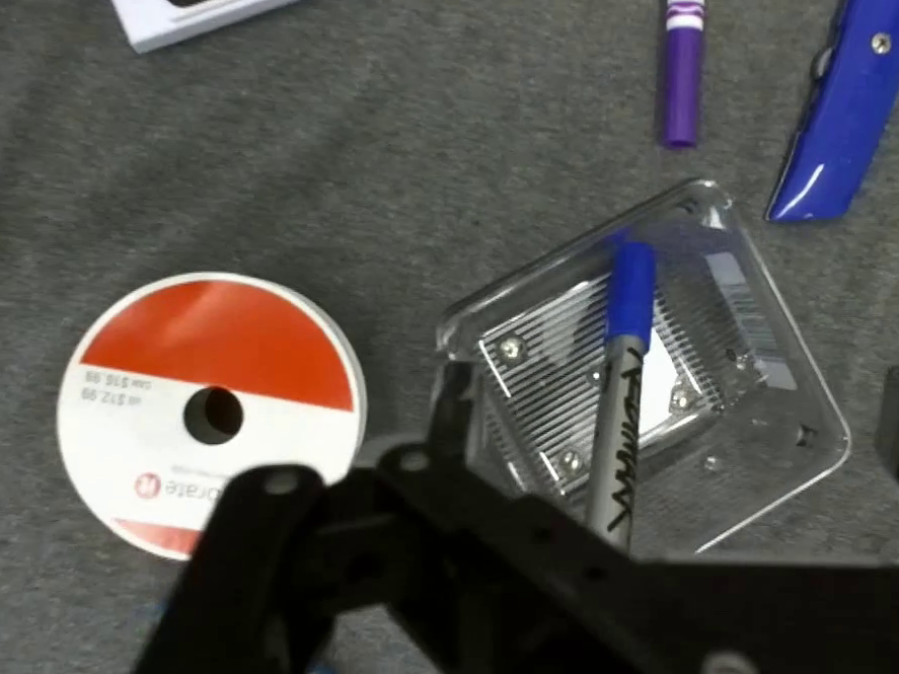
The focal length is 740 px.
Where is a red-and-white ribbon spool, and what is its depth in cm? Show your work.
Pixel: (126, 379)
Opposite edges: (67, 474), (340, 330)
Span in pixels = sqrt((340 - 67)^2 + (474 - 330)^2) = 309 px
True span: about 10.0 cm
Distance = focal length * true span / span in pixels = 740 * 10.0 / 309 = 23.9 cm
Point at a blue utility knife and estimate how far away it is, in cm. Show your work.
Pixel: (853, 86)
Opposite edges: (822, 70), (896, 96)
Span in pixels = sqrt((896 - 822)^2 + (96 - 70)^2) = 78 px
True span: about 3.2 cm
Distance = focal length * true span / span in pixels = 740 * 3.2 / 78 = 30.4 cm
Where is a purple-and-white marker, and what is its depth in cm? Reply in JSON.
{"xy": [684, 86], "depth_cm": 28.8}
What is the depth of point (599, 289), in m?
0.290
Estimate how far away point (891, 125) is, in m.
0.308
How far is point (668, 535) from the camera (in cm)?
29.0
